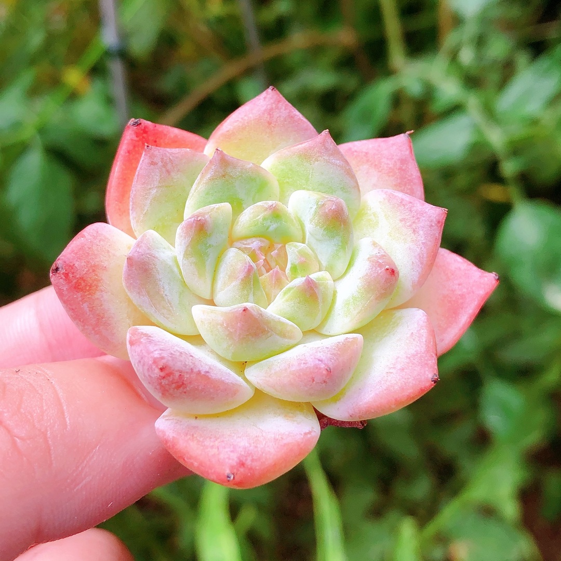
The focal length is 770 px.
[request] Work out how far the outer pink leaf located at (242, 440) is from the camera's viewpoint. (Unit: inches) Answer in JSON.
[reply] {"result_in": 4.1}
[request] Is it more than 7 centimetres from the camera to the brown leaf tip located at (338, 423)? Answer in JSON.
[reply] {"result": true}
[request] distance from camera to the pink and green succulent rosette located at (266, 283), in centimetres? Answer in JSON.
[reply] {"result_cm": 11.8}
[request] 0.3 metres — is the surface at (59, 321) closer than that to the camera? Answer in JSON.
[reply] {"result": true}
